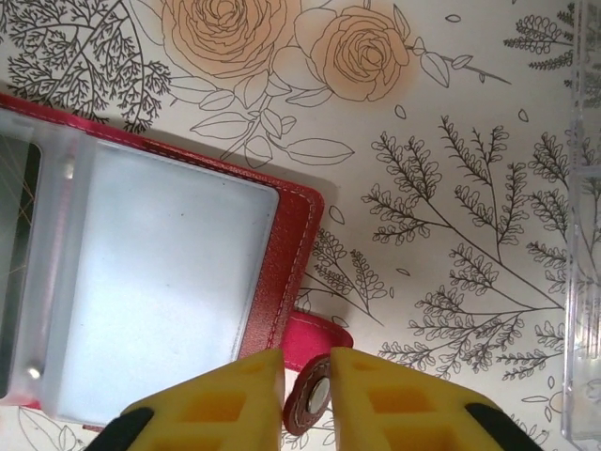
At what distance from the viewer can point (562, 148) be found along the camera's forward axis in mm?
113

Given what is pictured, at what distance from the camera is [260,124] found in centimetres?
11.2

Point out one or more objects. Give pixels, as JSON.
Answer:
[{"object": "clear slotted tray", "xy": [587, 236]}]

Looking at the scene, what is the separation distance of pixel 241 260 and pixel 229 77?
0.057 m

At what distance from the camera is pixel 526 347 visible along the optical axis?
0.415 feet

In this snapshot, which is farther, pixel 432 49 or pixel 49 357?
pixel 49 357

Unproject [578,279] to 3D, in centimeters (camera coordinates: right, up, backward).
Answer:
(9.2, -1.8, -12.1)

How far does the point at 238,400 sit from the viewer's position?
7.0 centimetres

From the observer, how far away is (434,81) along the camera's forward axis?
0.109 meters

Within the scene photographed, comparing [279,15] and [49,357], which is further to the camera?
[49,357]

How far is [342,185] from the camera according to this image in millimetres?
116

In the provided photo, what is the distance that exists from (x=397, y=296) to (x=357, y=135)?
0.054 meters

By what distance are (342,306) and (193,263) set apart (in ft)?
0.169

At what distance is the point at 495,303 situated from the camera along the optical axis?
12.3 cm

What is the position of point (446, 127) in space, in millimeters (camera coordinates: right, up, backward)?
(44, 30, -112)

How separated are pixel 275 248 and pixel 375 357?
1.97 inches

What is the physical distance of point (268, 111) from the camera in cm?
11.1
